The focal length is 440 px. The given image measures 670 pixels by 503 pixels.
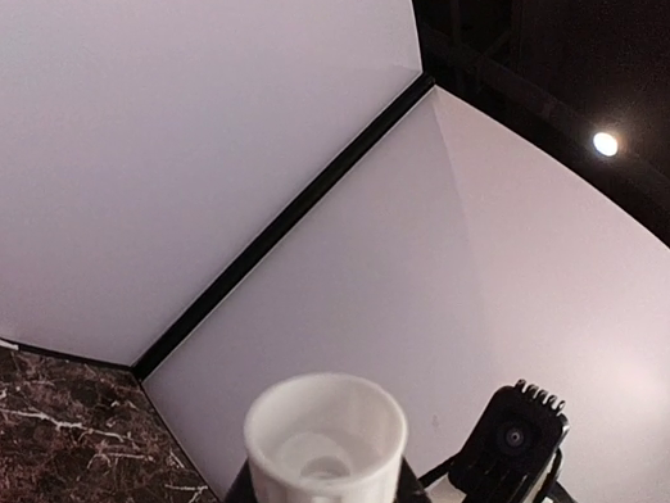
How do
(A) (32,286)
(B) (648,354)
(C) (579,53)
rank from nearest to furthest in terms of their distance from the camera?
(A) (32,286), (B) (648,354), (C) (579,53)

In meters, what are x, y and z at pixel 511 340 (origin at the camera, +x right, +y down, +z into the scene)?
(0.318, 0.162, 0.742)

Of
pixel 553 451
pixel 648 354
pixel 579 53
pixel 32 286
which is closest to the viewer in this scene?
pixel 553 451

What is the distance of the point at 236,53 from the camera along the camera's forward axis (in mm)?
587

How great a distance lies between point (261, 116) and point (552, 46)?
2635mm

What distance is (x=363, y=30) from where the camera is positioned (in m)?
0.74

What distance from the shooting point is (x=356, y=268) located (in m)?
0.88

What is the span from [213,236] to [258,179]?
0.14m

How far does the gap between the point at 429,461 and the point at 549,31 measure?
2765mm

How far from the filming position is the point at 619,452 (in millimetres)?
614

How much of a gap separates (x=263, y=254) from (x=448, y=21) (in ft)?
8.49

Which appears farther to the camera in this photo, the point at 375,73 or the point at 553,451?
the point at 375,73

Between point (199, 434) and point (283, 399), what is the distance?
2.961ft

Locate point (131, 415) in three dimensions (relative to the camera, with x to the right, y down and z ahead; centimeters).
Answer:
(-37.5, 31.0, 72.5)

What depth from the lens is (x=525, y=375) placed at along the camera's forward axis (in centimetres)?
71.4

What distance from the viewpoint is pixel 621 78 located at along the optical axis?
2.22 m

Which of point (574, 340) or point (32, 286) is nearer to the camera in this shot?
point (32, 286)

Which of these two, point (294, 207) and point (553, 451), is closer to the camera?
point (553, 451)

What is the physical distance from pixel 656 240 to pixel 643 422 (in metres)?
0.34

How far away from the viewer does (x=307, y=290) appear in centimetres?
89.6

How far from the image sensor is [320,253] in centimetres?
91.5

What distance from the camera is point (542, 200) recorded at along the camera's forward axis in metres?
0.80

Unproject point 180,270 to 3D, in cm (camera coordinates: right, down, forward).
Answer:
(-30.1, 3.8, 82.4)
